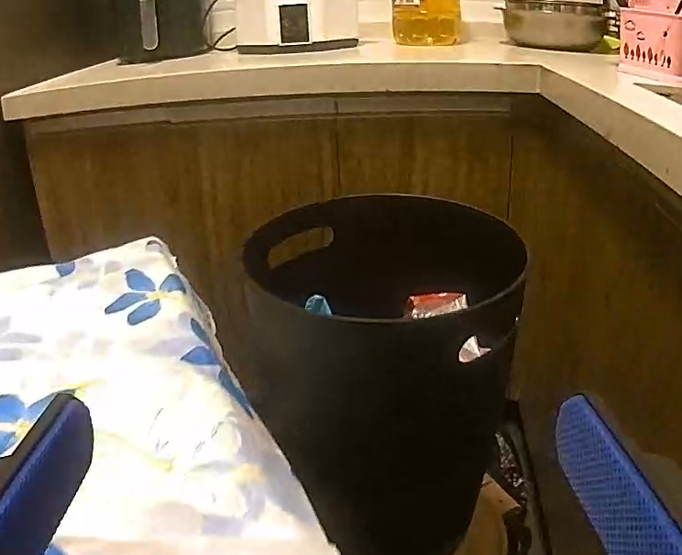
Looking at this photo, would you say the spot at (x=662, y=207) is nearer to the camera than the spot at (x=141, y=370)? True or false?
False
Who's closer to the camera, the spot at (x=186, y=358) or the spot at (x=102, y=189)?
The spot at (x=186, y=358)
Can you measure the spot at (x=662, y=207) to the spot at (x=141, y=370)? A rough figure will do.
~50 centimeters
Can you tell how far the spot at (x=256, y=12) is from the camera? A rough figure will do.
~106 centimeters
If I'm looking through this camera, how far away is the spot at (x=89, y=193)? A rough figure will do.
~101 centimeters
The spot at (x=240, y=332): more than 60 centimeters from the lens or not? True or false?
True
